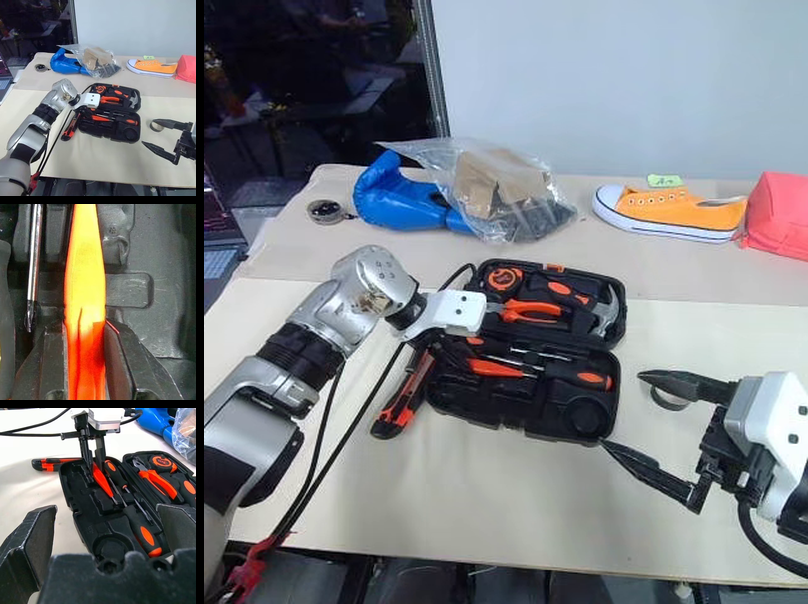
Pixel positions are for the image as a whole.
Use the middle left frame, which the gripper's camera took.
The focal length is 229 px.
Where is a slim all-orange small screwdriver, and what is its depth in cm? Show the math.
Pixel: (84, 279)
Edges: (63, 297), (105, 297)
Apparent size = 105 - 63 = 42 px
Actual size ≈ 1.7 cm
Distance from the camera = focal length · actual size / apparent size = 229 · 1.7 / 42 = 9.3 cm
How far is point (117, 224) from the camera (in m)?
0.105
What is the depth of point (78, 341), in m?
0.089
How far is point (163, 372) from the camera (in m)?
0.064
